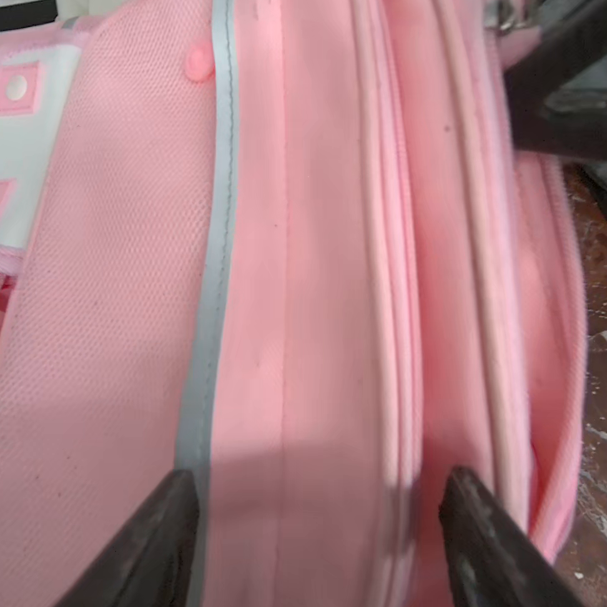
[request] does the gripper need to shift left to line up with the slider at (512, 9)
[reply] no
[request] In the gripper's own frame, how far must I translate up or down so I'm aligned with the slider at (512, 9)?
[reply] up: 9.1cm
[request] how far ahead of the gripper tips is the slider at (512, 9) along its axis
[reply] approximately 5.4cm
